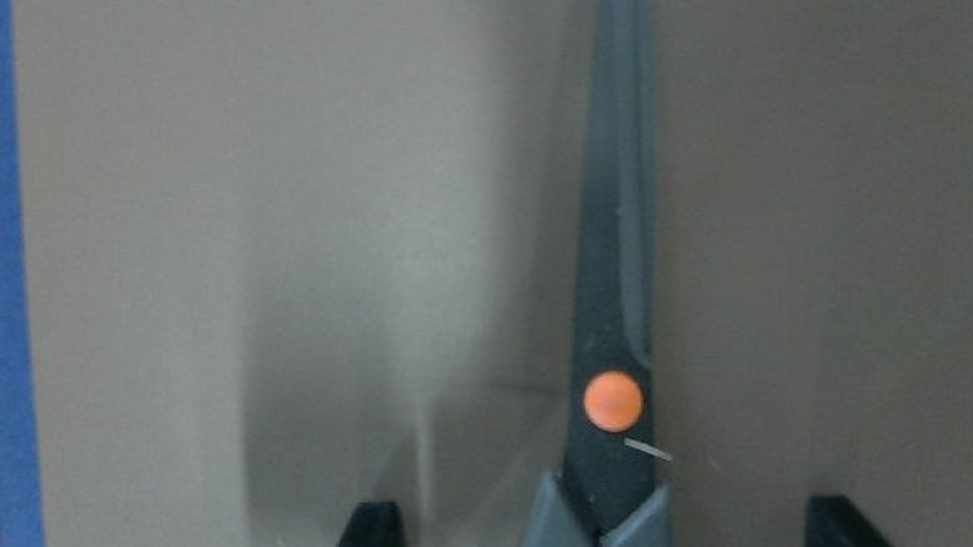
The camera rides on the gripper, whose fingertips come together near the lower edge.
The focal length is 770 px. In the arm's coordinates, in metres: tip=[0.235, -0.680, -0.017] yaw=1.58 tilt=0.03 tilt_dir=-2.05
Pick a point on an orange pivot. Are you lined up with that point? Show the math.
Orange pivot: at (612, 401)
Going straight down, the gripper lands at: (596, 526)
Error right in the image ≈ 0.001 m
Error up in the image ≈ 0.033 m
Image right, in the arm's axes = (cos(yaw), sin(yaw)) = (cos(1.58), sin(1.58)) = (-0.009, 1.000)
Image up, in the arm's axes = (-sin(yaw), cos(yaw)) = (-1.000, -0.009)
Move = error right × image right + error up × image up = 0.001 × (-0.009, 1.000) + 0.033 × (-1.000, -0.009) = (-0.033, 0.001) m
New position = tip + move = (0.235, -0.680) + (-0.033, 0.001) = (0.202, -0.679) m
Length of the move = √((-0.033)² + 0.001²) = 0.033 m
Lined up (within 0.02 m)? 0.033 ≥ 0.02, so no
